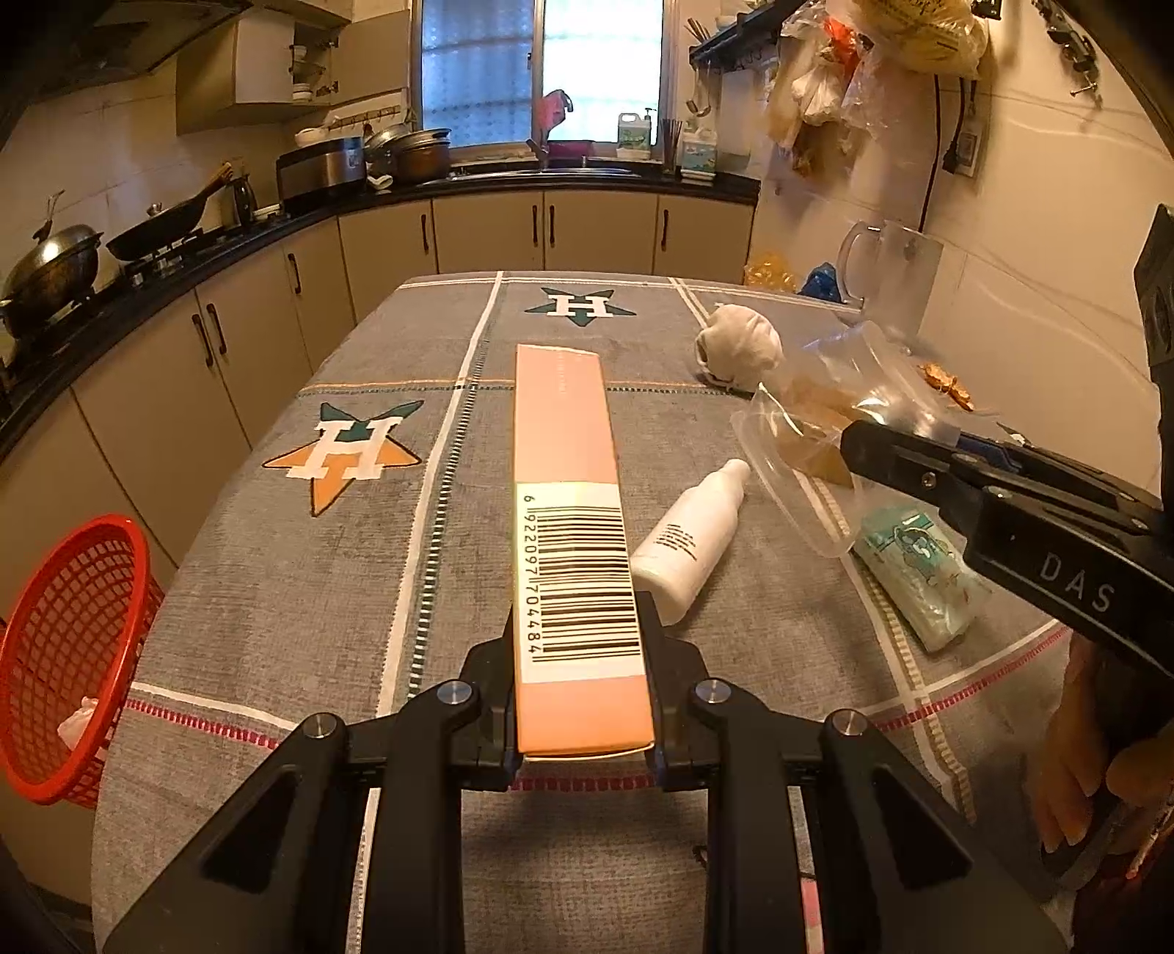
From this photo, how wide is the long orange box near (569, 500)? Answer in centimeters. 2.3 cm
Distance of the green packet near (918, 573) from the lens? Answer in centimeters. 16.2 cm
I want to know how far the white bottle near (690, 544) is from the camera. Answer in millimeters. 164 mm
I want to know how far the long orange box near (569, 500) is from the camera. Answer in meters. 0.096 m
